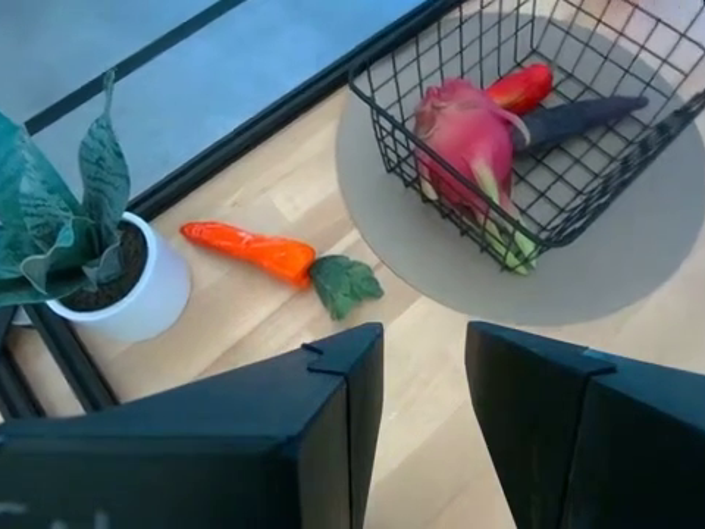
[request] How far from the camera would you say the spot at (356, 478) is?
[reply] It's about 6.3 cm away.
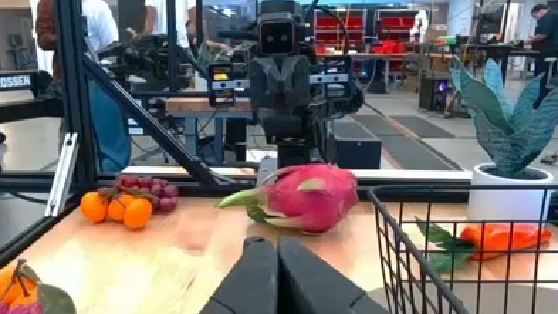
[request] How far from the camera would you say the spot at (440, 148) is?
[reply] It's about 415.9 cm away.
